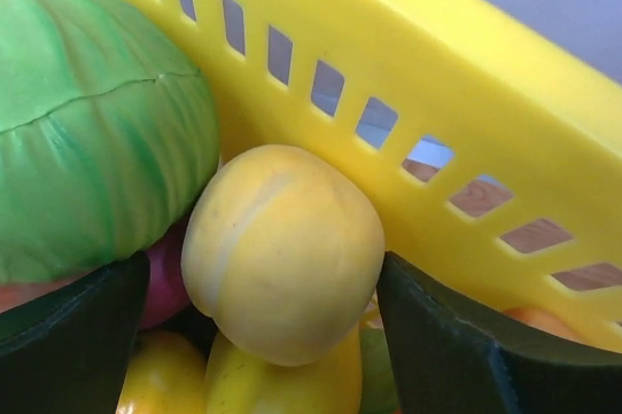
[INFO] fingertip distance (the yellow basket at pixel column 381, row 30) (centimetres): 8.8
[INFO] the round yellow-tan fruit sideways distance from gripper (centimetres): 0.8 right
